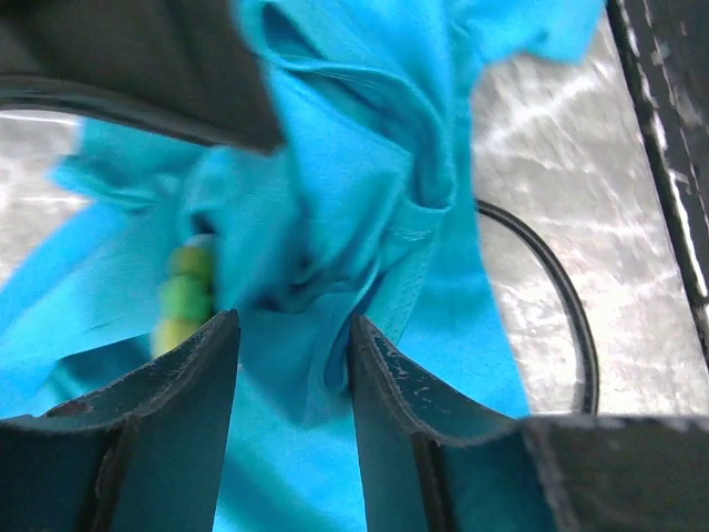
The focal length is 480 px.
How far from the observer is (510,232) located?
0.22 m

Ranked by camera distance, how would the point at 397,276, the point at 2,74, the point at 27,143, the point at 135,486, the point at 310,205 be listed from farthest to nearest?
the point at 27,143 → the point at 397,276 → the point at 310,205 → the point at 2,74 → the point at 135,486

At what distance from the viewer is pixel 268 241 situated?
6.46 inches

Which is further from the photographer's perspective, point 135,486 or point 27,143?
point 27,143

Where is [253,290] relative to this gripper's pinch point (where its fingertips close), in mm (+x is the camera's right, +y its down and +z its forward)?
(-17, -10, 19)

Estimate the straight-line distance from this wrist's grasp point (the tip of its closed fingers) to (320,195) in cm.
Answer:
4.6

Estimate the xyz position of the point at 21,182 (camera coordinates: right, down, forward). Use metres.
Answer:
(-0.179, -0.045, 0.241)

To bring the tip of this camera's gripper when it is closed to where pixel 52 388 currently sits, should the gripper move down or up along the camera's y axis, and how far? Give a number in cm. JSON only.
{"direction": "down", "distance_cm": 3.8}

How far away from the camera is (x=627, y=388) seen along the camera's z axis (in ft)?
0.71

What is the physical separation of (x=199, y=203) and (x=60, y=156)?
0.12 meters

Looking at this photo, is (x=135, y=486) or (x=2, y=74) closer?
(x=135, y=486)

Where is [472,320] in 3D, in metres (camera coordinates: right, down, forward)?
(0.052, 0.024, 0.217)

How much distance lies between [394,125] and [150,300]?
118mm

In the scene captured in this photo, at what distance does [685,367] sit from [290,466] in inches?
6.95

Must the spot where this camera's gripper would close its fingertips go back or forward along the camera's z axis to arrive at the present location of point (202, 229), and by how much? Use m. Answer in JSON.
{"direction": "forward", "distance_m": 0.033}

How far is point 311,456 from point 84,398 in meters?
0.15

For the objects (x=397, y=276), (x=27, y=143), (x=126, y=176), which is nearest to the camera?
(x=397, y=276)

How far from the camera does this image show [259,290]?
0.17 meters

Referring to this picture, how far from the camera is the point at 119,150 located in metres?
0.21

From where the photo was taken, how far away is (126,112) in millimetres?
137

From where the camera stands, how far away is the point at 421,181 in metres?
0.18

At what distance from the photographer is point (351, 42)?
0.515ft

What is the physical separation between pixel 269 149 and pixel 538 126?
124 millimetres

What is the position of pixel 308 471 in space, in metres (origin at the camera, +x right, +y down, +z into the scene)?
(-0.021, 0.092, 0.213)

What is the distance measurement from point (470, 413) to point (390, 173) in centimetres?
10.1

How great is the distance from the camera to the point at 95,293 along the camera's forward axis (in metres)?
0.18

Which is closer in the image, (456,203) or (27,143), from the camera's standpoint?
(456,203)
